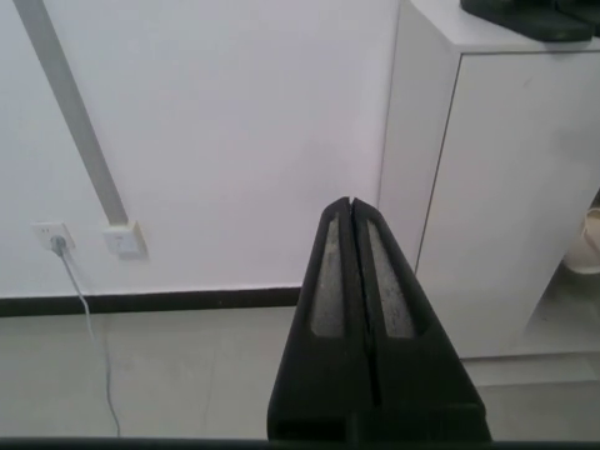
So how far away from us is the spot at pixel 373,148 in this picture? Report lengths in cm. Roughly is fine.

83 cm.

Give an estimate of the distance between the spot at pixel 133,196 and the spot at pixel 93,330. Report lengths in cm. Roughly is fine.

43 cm.

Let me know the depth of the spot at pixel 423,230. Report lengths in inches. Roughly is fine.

24 in.

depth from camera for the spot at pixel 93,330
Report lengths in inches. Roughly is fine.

43 in.

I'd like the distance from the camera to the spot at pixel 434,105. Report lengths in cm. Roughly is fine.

52 cm.

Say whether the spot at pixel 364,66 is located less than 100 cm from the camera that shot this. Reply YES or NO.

YES.

